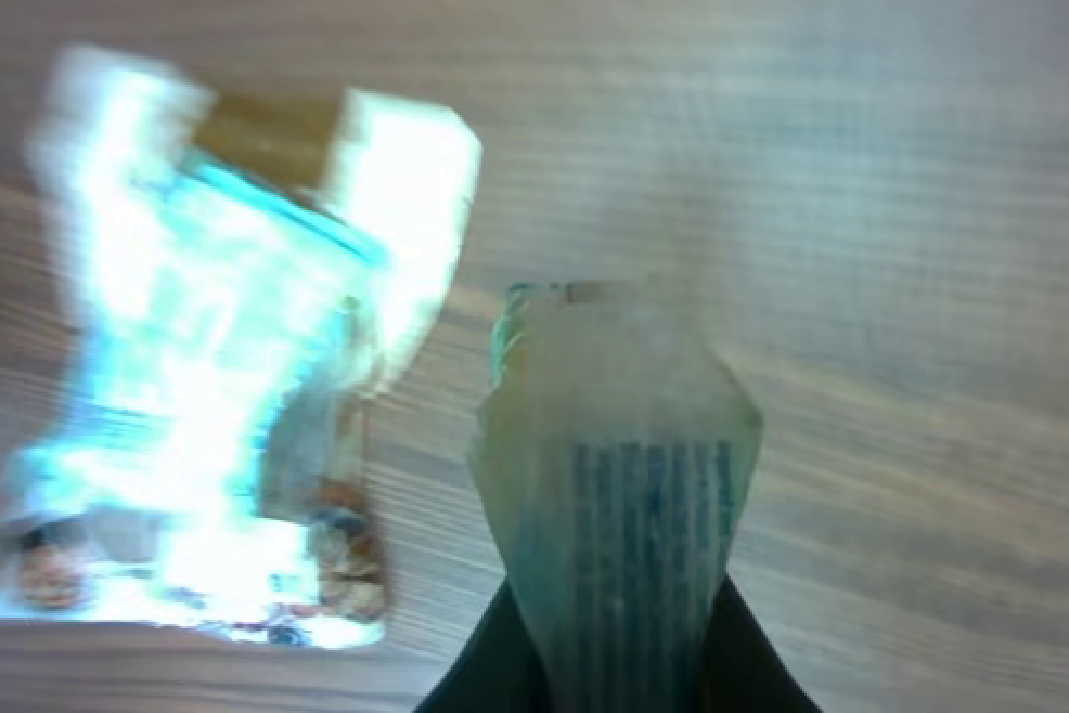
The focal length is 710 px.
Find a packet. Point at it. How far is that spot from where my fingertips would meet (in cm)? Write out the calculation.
Where the fingertips would meet: at (640, 577), depth ≈ 9.5 cm
Packet: at (261, 213), depth ≈ 25.0 cm
Forward = object depth - fingertip depth = 25.0 - 9.5 = 15.5 cm
Right of the fingertips ≈ -13.6 cm
Down from the fingertips ≈ -7.3 cm
Straight-line distance = √(forward² + right² + down²) = √(15.5² + (-13.6)² + (-7.3)²) = 21.9 cm
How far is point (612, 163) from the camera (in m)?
0.277
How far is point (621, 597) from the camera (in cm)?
6.9
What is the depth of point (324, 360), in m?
0.258
